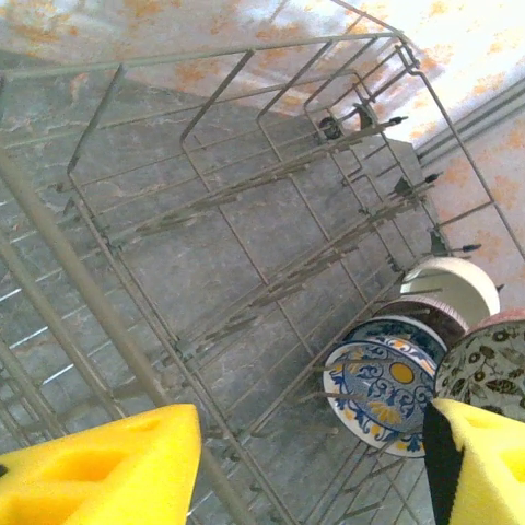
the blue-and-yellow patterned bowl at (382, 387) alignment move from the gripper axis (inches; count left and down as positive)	(-3, 9)
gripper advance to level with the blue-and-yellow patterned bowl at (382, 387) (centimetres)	26
